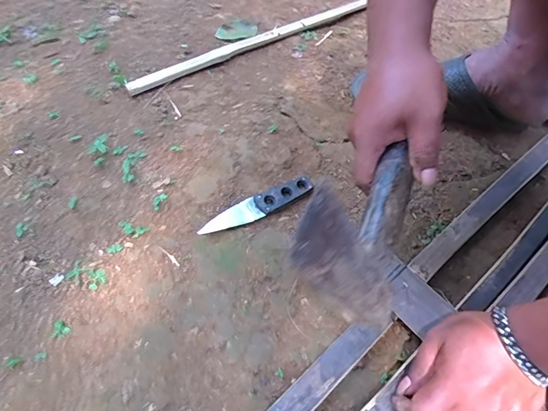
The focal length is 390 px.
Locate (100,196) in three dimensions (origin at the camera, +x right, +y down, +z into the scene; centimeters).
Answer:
(-21.9, -1.1, 49.2)

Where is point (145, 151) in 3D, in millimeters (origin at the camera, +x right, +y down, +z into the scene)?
(-174, -73, 527)

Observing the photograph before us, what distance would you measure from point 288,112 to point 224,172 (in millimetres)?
153

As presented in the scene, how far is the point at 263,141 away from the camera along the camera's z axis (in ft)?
1.731

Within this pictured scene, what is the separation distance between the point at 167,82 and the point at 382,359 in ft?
1.589

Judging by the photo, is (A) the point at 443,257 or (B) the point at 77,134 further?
(B) the point at 77,134

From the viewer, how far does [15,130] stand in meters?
0.550

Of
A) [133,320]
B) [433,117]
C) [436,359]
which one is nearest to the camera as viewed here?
[433,117]

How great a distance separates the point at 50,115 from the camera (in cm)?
56.9

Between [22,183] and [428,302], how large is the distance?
1.678ft

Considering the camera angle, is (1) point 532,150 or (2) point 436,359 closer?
(2) point 436,359

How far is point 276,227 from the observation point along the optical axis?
0.470m

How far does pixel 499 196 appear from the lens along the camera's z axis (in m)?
0.492

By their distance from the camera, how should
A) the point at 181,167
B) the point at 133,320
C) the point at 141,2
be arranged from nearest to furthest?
the point at 133,320 < the point at 181,167 < the point at 141,2

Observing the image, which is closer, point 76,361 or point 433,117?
point 433,117

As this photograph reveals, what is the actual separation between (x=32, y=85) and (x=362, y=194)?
524 millimetres

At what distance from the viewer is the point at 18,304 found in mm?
428

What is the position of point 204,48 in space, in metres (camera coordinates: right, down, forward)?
(-0.119, -0.270, 0.666)

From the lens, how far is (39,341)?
1.314 ft

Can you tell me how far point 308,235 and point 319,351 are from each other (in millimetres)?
209

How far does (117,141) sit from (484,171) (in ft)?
1.669

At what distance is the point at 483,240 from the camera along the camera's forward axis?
479 mm

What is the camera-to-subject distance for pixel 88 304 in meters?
0.419
